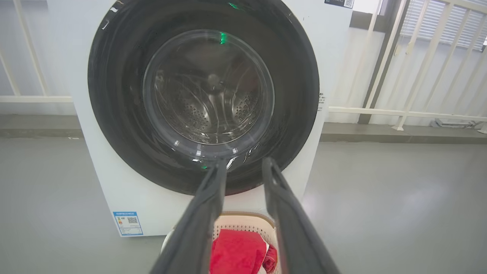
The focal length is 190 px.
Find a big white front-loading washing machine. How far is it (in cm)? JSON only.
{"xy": [200, 77], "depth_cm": 43.1}
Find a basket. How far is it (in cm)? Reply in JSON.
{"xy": [236, 221], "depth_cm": 53.8}
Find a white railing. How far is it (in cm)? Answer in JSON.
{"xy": [413, 107], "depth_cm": 146.4}
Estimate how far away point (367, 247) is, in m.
0.603
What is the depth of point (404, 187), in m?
0.905
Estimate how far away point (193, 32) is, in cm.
36.5
